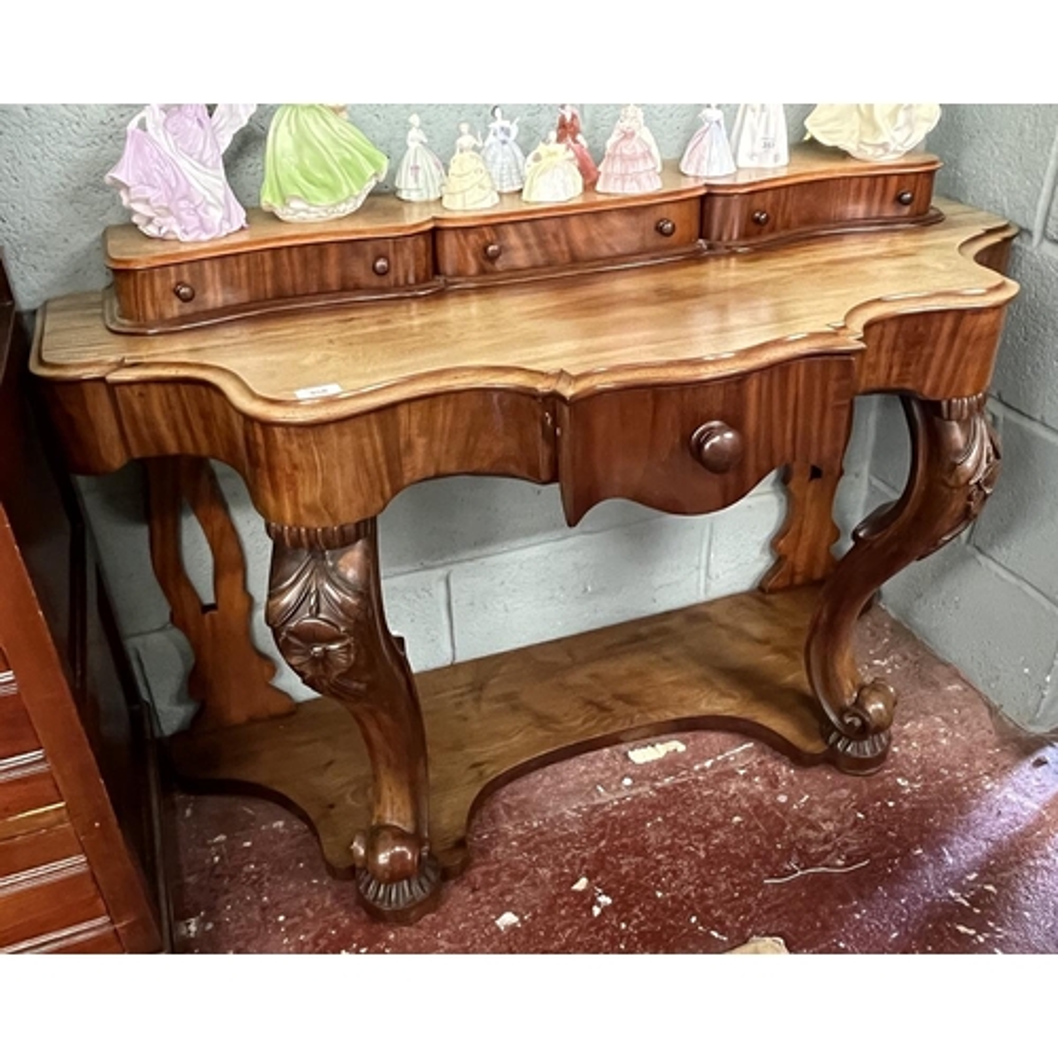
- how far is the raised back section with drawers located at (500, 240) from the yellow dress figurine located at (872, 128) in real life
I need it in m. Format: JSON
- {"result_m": 0.55}
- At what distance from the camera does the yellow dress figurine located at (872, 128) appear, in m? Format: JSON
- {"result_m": 2.21}
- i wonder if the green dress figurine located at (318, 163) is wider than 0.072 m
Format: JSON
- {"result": true}
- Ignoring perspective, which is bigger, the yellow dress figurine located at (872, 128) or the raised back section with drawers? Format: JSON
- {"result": "raised back section with drawers"}
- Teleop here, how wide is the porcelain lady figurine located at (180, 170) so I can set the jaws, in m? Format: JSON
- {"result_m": 0.16}
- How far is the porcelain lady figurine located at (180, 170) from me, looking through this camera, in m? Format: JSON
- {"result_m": 1.97}
